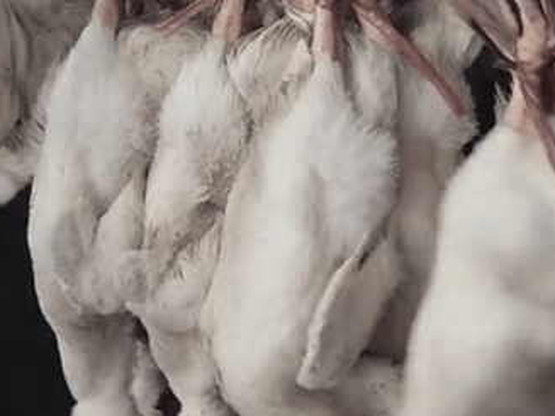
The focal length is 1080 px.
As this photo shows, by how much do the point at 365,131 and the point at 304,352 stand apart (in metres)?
0.20

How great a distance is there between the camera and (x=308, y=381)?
94 cm

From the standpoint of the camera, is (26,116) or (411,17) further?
(26,116)

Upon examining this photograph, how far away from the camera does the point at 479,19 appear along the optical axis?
2.52ft

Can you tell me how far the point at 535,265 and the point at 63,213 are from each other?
0.45 m

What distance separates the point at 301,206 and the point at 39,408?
37.5 inches

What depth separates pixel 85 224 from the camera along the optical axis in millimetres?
1027

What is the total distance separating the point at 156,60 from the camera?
37.3 inches

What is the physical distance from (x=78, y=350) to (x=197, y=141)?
1.38ft

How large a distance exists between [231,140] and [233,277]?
0.39ft

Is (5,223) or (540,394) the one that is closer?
(540,394)

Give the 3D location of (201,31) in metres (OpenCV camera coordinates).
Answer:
(-0.07, -0.16, 0.97)

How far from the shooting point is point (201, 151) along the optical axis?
3.05ft

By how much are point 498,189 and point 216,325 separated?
1.02ft

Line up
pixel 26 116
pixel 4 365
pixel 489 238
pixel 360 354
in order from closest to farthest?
1. pixel 489 238
2. pixel 360 354
3. pixel 26 116
4. pixel 4 365

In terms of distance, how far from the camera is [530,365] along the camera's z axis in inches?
33.6

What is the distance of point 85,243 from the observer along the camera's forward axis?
3.41ft

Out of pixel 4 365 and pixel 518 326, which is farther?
pixel 4 365

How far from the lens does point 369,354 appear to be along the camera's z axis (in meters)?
0.98

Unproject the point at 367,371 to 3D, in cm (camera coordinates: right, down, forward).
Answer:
(8, 14, 97)

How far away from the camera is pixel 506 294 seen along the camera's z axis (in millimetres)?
823

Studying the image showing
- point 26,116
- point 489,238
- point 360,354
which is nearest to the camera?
point 489,238

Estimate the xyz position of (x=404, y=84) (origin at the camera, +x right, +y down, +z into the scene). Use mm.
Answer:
(101, -99, 878)
